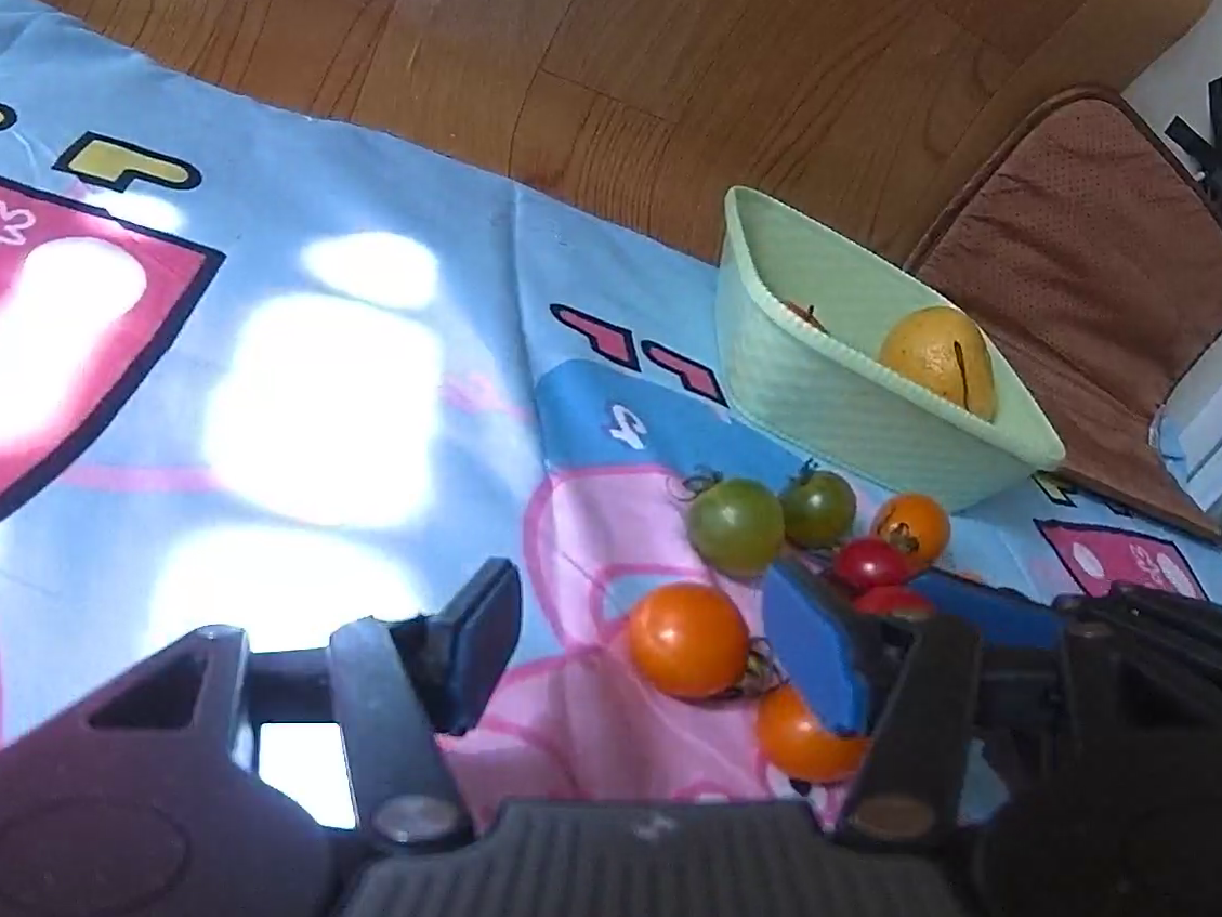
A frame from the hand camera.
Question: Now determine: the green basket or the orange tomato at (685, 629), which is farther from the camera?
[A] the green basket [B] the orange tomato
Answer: [A] the green basket

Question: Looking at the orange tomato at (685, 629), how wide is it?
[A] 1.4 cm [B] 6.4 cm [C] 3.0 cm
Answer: [C] 3.0 cm

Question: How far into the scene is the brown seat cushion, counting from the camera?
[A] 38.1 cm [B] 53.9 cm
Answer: [B] 53.9 cm

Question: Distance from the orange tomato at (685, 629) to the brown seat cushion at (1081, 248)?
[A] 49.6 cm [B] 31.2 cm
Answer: [A] 49.6 cm

